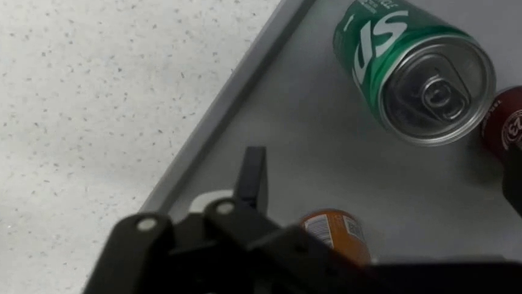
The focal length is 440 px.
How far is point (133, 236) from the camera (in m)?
0.101
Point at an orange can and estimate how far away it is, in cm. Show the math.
Location: (329, 224)
Edges: (311, 213), (367, 247)
Apparent span = √((367 − 311)² + (247 − 213)²) = 66 px
Physical span ≈ 4.8 cm
Distance = focal length × physical span / apparent span = 440 × 4.8 / 66 = 32.0 cm
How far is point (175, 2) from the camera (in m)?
0.273
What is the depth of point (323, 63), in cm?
29.6
